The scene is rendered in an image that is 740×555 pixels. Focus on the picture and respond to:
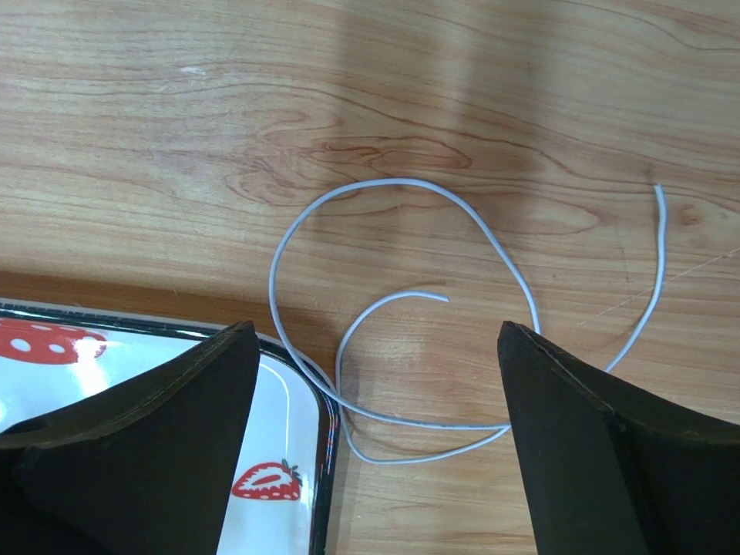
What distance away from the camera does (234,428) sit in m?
0.128

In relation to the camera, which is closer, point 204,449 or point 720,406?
point 204,449

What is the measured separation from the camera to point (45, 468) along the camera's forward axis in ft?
0.187

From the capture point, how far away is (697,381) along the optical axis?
21.2 centimetres

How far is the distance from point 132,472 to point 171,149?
117mm

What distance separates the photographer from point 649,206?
0.170 m

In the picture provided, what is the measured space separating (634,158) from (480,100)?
0.182ft

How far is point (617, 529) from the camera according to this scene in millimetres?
74

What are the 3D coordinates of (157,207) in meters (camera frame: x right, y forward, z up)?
(-0.075, 0.176, 0.025)

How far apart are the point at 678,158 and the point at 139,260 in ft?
0.634

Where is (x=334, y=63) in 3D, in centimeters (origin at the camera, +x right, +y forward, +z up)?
(-1.1, 14.8, 6.4)

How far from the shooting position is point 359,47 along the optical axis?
14.6cm

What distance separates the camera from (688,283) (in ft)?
0.610

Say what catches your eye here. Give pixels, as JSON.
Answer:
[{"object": "single pale cable", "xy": [401, 182]}]

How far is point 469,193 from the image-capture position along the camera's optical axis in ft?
0.556

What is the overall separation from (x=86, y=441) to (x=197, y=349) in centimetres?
5.2

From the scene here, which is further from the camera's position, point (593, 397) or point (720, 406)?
point (720, 406)

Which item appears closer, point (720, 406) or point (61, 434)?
point (61, 434)
